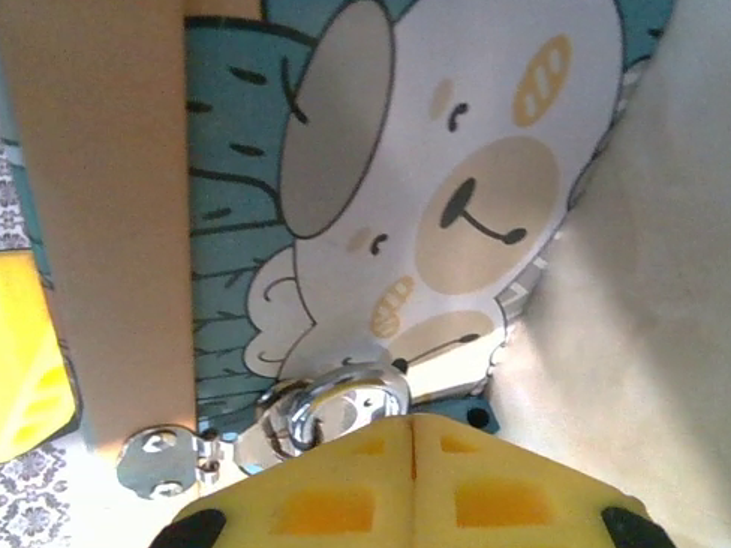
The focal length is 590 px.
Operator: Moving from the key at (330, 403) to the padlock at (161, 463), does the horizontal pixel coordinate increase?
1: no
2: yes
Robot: 1: no
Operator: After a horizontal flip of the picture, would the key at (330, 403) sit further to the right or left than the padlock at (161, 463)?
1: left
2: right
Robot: 1: left
